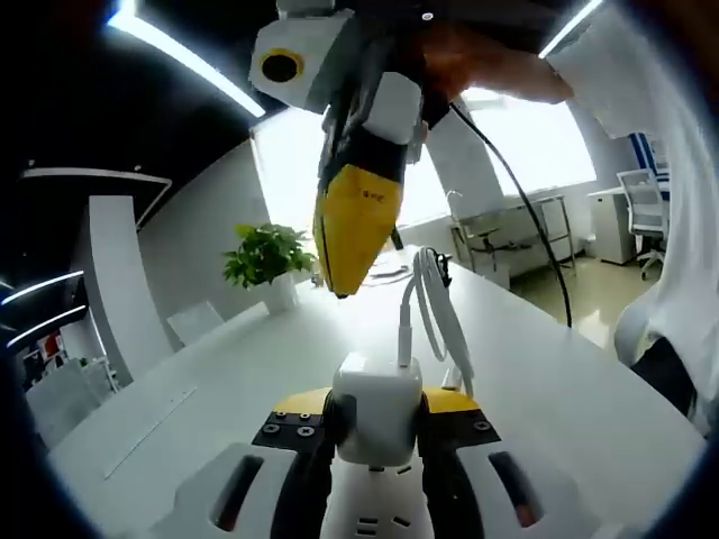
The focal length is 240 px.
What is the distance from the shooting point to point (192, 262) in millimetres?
2327

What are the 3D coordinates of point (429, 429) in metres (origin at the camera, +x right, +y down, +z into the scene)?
(0.021, 0.053, 0.070)

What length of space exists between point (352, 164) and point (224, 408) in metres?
0.328

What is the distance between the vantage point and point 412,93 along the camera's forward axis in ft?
0.265

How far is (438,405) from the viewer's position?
8.5cm

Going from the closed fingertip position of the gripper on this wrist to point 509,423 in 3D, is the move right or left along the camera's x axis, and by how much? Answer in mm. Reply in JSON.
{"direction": "right", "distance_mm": 91}

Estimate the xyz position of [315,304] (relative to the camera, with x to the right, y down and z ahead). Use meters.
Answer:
(-0.179, 0.079, 0.743)

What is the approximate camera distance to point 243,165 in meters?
2.168

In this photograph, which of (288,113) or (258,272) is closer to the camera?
(258,272)

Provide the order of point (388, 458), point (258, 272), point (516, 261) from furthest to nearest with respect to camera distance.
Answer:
1. point (516, 261)
2. point (258, 272)
3. point (388, 458)

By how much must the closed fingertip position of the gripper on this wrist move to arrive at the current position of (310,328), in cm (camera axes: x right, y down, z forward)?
(-12.7, 5.3, 36.6)

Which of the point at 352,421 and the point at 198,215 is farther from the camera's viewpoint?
the point at 198,215

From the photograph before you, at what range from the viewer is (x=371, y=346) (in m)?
0.309

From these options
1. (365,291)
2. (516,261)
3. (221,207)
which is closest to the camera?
(365,291)

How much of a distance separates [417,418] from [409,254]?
1.118 m

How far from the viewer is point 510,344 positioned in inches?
7.62

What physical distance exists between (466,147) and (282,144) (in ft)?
6.313

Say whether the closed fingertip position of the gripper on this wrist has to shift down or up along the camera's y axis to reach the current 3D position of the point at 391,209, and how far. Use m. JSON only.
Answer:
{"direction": "up", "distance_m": 0.079}

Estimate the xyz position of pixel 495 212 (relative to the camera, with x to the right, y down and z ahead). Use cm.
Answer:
(118.8, -64.2, 197.5)

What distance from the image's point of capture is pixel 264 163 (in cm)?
219.5

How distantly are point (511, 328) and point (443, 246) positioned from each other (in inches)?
82.43

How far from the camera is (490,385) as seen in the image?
155mm

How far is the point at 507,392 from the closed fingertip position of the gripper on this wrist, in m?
0.109

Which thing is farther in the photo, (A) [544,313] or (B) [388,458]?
(A) [544,313]

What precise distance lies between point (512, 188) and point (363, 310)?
7.542ft

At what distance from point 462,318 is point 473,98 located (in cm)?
266.5

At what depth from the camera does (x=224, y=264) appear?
2335 millimetres
